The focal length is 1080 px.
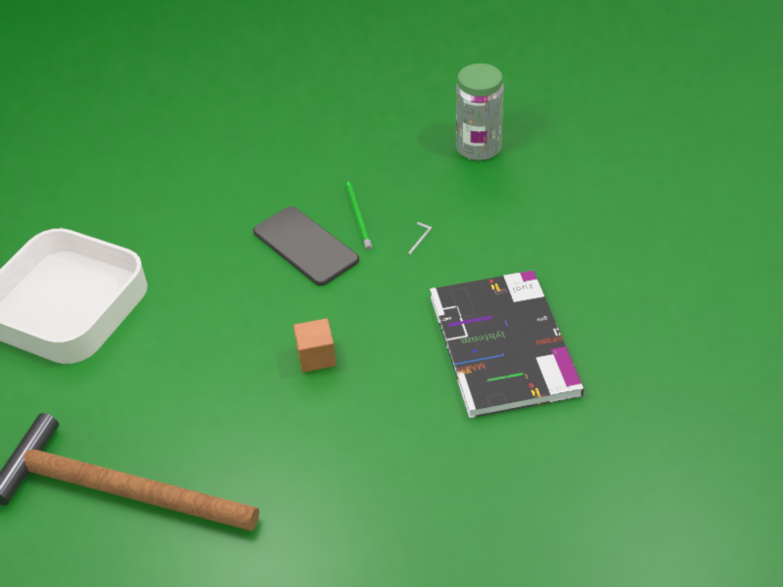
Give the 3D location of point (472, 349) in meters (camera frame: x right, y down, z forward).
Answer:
(0.097, 0.067, 1.297)

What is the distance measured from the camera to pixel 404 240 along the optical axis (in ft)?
4.776

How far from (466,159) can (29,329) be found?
645 mm

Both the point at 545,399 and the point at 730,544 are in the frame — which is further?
the point at 545,399

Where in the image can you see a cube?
(314, 344)

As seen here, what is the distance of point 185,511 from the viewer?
115.8 cm

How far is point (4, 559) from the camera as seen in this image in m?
1.143

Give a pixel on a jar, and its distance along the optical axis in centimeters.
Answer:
[479, 112], 149.5 centimeters

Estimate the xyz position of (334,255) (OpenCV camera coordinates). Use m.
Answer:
(-0.076, -0.050, 1.429)

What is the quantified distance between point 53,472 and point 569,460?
570mm

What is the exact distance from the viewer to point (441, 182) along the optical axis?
60.42 inches

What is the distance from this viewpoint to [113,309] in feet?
4.421

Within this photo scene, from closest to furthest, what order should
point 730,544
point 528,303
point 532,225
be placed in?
point 730,544 → point 528,303 → point 532,225

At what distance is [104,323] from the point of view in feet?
4.392

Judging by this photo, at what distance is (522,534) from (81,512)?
1.564 ft

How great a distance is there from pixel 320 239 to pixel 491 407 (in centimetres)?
36.0

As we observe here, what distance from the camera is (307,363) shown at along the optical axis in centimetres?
129.3

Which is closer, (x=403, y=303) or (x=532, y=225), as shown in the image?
(x=403, y=303)

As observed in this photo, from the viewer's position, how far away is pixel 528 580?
1.099 meters
